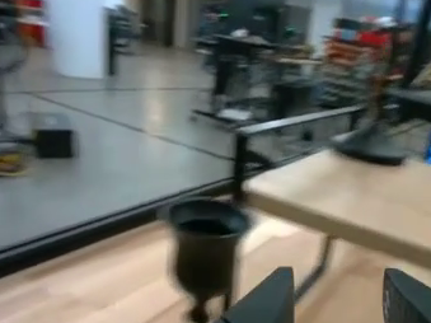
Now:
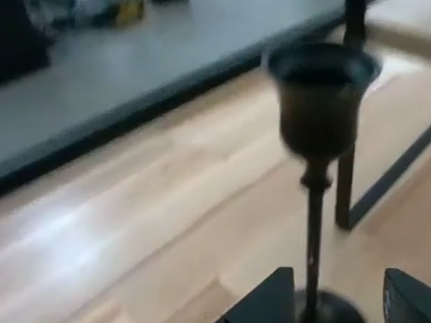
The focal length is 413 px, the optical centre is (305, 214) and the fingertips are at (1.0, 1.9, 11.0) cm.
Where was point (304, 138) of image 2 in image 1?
[192, 276]
